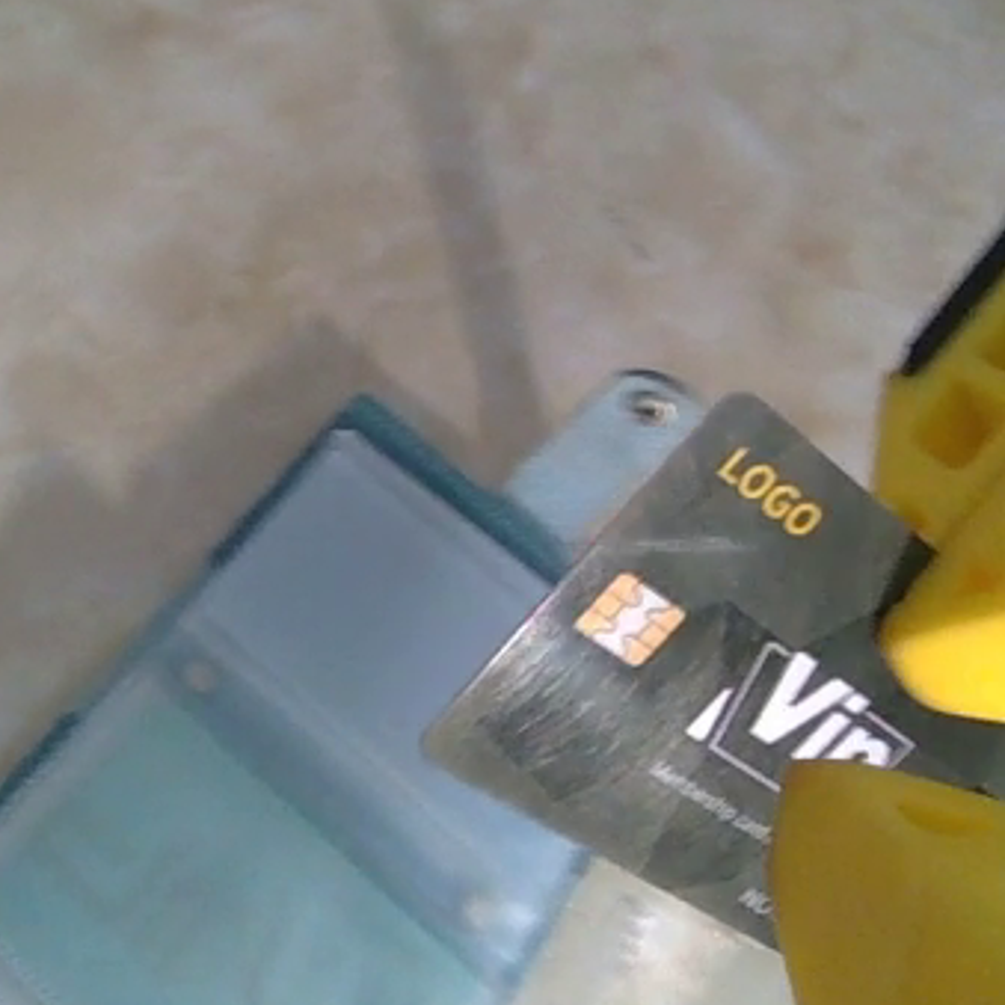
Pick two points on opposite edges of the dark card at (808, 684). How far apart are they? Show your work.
True size ≈ 5.2 cm
Edge pixels: (643, 877), (924, 551)
Size in the image = sqrt((924 - 643)^2 + (877 - 551)^2) = 430 px
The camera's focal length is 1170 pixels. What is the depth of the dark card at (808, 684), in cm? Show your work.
Distance = focal length * true size / size in the image = 1170 * 5.2 / 430 = 14.1 cm
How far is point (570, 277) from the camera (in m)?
0.328
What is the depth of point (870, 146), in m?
0.402
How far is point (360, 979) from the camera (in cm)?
21.6
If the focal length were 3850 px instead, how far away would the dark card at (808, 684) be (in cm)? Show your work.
Distance = focal length * true size / size in the image = 3850 * 5.2 / 430 = 46.6 cm
